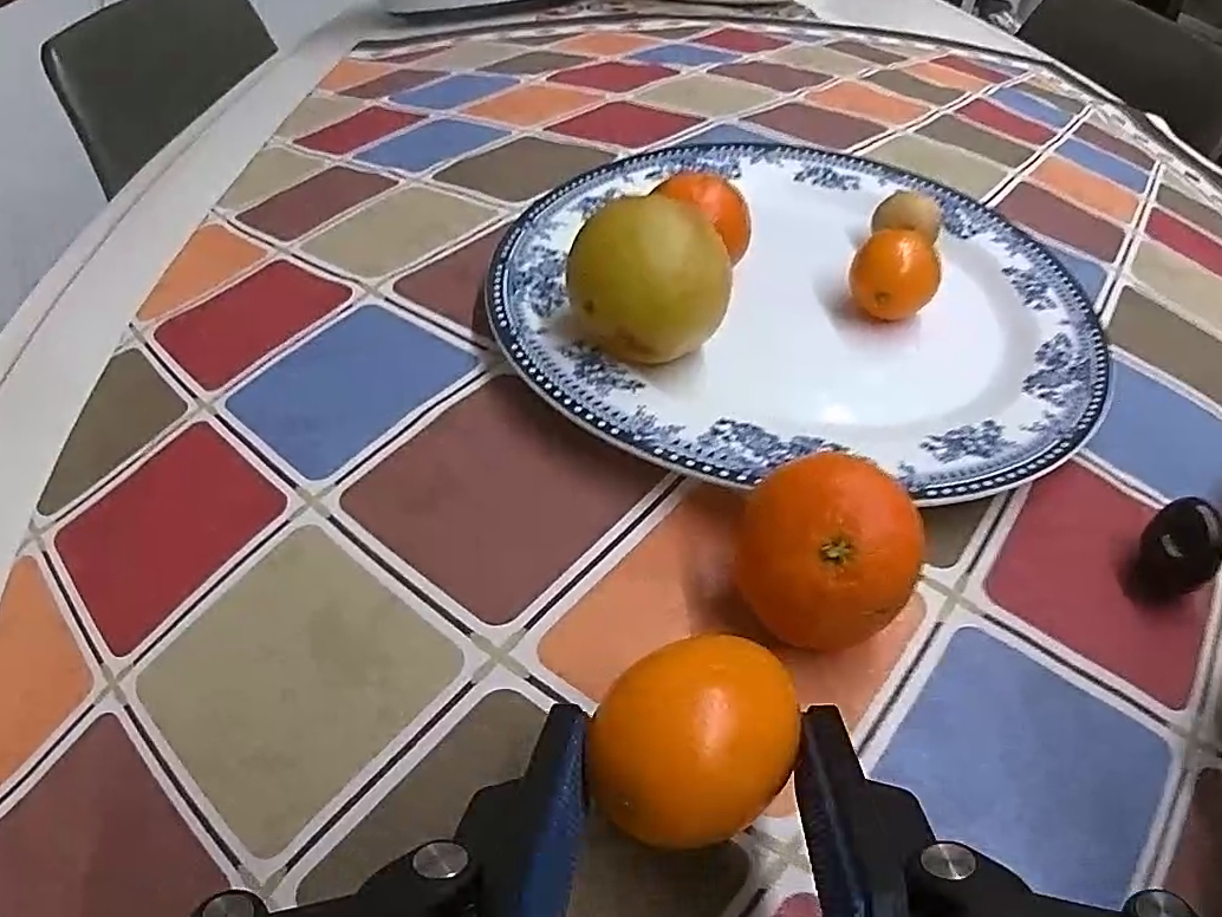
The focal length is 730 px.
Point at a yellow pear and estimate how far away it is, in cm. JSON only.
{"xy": [648, 277], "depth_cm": 18.4}
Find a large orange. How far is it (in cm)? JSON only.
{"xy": [829, 548], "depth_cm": 13.8}
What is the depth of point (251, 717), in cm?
14.1
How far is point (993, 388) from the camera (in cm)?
21.6
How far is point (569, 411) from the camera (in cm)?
18.4
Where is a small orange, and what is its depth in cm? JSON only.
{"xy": [696, 733], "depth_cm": 10.1}
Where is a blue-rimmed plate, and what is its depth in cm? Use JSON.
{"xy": [995, 436], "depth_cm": 19.2}
